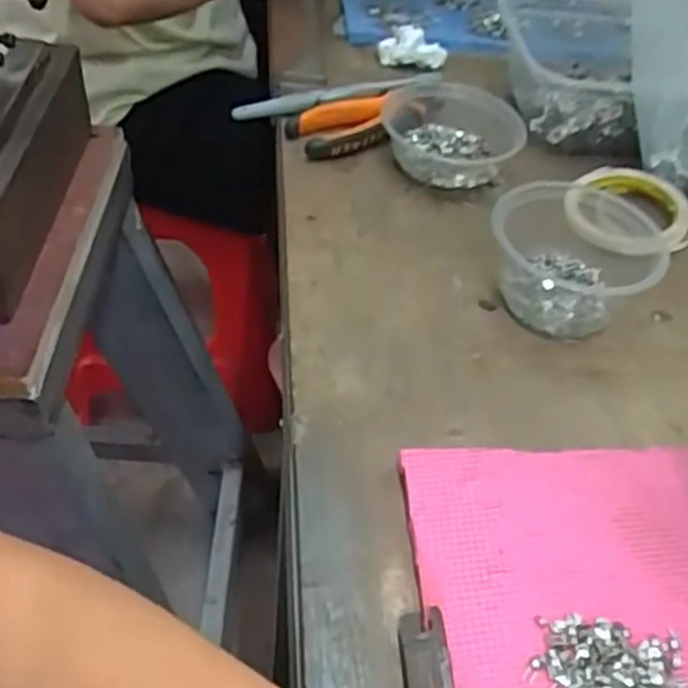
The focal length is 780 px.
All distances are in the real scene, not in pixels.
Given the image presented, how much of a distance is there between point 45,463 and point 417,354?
286 millimetres

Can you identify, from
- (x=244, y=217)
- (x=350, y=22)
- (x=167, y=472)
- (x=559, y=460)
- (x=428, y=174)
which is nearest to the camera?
(x=559, y=460)

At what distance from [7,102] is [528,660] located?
484 millimetres

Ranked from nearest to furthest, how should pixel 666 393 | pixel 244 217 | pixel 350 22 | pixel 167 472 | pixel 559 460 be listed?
pixel 559 460
pixel 666 393
pixel 350 22
pixel 244 217
pixel 167 472

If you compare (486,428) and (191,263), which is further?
(191,263)

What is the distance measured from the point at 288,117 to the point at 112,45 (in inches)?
12.57

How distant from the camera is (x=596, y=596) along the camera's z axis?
375mm

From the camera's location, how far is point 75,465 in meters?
0.588

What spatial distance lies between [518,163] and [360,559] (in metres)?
0.387

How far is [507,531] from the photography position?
15.74 inches

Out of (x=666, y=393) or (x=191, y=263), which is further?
(x=191, y=263)

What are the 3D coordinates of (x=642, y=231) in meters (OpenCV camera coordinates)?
(0.231, -0.086, 0.592)

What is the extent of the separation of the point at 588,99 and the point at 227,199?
40.4 cm

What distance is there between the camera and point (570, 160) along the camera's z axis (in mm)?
657

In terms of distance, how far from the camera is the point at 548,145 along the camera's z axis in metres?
0.675

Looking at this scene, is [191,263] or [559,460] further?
[191,263]

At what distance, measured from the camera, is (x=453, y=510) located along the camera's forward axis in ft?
1.330

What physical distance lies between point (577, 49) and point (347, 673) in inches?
27.36

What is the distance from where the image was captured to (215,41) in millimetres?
928

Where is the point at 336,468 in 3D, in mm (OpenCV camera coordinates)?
(-4, 70, 435)

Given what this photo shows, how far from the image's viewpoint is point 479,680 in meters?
0.345

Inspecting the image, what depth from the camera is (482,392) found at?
482 mm

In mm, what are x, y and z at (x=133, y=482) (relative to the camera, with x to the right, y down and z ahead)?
(-331, 219, 1235)
